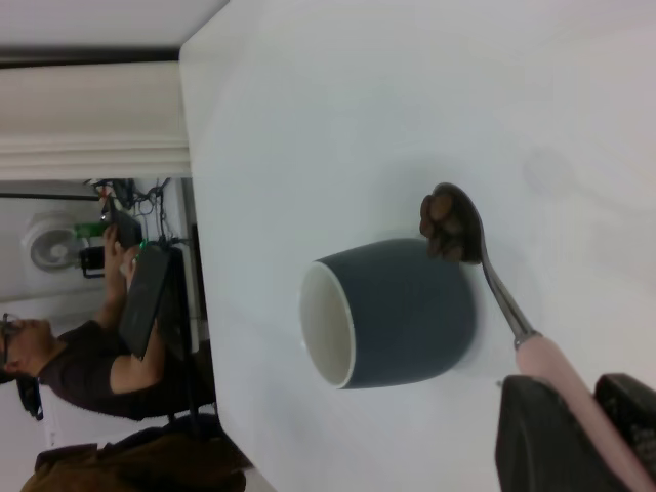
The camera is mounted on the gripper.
The cup at 387,315 measures 11.0 cm across.
The depth of the cup at 387,315 is 34.8 cm.
The pink handle at 607,440 and the cup at 387,315 are 23.0 cm apart.
